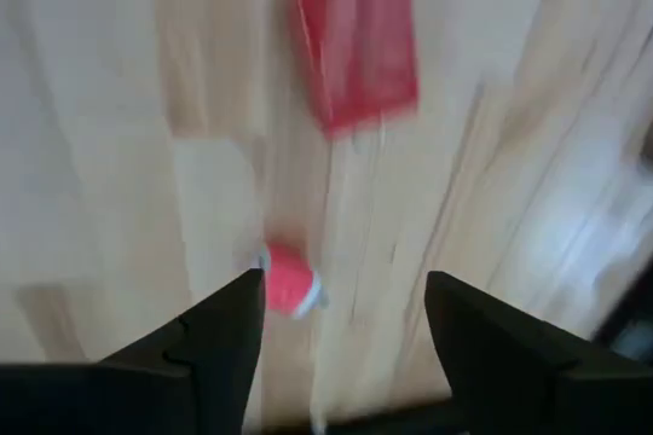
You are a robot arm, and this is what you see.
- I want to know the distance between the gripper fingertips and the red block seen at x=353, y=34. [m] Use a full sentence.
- The distance separating the red block seen at x=353, y=34 from the fingertips is 0.096 m.
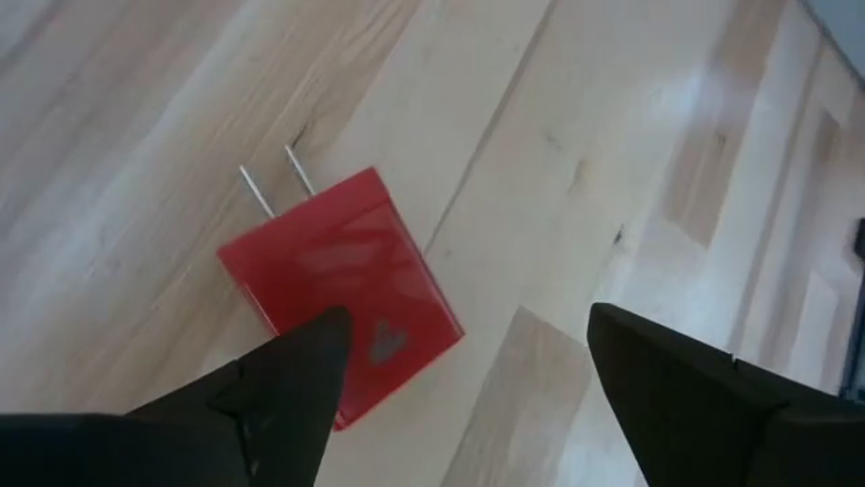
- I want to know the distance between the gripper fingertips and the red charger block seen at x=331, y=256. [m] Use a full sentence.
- The distance separating the red charger block seen at x=331, y=256 from the fingertips is 0.041 m.
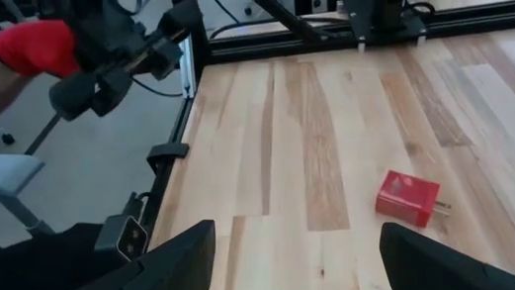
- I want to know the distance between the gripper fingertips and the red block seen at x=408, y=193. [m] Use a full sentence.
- The distance separating the red block seen at x=408, y=193 from the fingertips is 0.269 m.
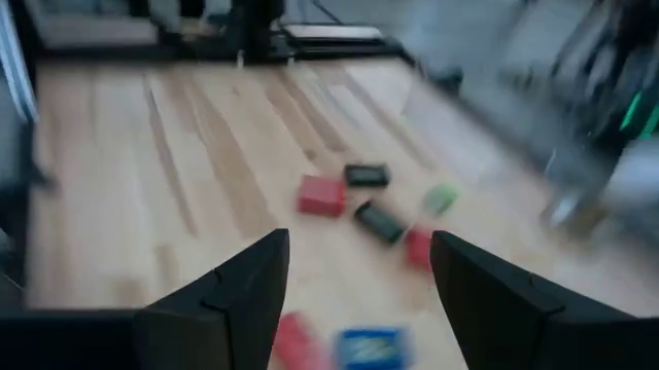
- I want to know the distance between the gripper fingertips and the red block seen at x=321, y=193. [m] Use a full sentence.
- The distance separating the red block seen at x=321, y=193 from the fingertips is 0.309 m.
